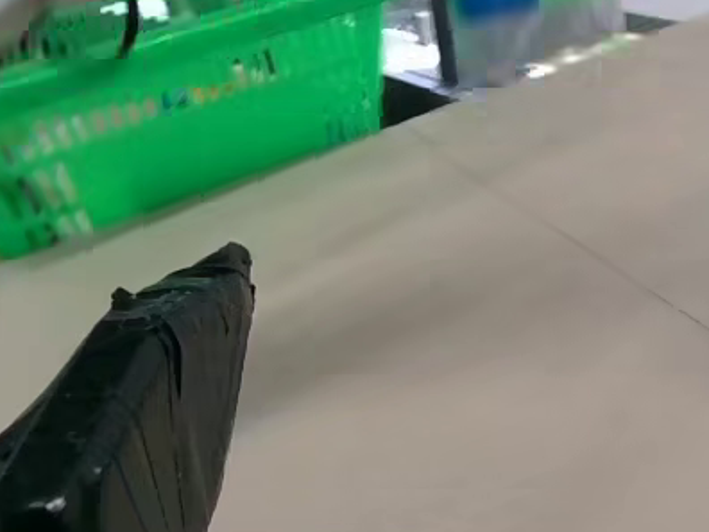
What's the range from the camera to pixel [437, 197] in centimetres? 48.3
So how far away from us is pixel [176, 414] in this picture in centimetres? 7.4
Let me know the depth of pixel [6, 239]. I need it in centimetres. 50.4
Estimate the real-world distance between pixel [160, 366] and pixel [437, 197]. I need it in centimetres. 42.4
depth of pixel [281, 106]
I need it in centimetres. 52.8
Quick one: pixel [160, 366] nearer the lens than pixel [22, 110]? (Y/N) Y
